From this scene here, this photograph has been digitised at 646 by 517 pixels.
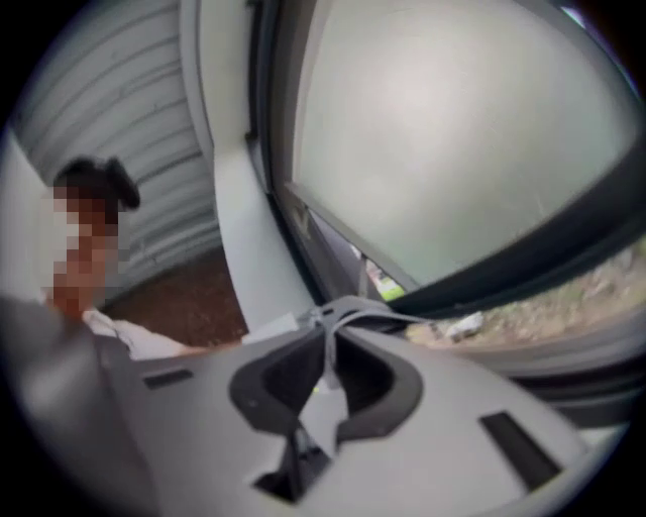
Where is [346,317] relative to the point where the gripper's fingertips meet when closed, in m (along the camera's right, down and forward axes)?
(0.034, 0.032, 0.086)

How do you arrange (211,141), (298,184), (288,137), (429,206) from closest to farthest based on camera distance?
1. (429,206)
2. (288,137)
3. (298,184)
4. (211,141)

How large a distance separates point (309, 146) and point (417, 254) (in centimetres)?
52.8

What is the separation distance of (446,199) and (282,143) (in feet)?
1.796

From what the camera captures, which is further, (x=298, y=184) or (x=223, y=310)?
(x=223, y=310)

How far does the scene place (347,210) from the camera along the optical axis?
22.01 inches

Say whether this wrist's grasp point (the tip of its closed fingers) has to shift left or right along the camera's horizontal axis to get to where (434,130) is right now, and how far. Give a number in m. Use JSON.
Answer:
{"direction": "right", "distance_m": 0.226}

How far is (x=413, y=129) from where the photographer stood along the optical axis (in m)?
0.247

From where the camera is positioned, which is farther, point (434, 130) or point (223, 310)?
point (223, 310)

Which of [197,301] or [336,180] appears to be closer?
[336,180]

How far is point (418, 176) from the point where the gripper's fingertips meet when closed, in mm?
386

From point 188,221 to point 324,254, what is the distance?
1992 millimetres

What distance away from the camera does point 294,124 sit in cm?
43.4

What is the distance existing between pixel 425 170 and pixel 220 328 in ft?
6.475

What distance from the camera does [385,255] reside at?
56.2 centimetres

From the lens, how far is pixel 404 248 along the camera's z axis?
18.95 inches

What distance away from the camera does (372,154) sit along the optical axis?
1.165ft

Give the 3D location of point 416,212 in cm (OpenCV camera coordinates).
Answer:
(24.5, -11.2, 37.2)

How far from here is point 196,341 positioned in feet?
3.952

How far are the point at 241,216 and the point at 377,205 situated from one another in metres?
0.573

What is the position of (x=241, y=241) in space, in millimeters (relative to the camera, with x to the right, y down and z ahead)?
(-349, -49, 579)

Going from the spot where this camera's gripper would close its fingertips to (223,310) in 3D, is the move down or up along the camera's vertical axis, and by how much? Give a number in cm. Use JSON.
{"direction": "down", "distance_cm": 56.8}

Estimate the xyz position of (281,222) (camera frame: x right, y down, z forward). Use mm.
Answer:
(-189, -129, 613)

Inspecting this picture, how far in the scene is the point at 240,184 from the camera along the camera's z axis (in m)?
0.719

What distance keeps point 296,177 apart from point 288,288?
1.588ft

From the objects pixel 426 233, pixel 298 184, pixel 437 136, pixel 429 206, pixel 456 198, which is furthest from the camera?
pixel 298 184

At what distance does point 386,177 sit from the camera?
37.2 centimetres
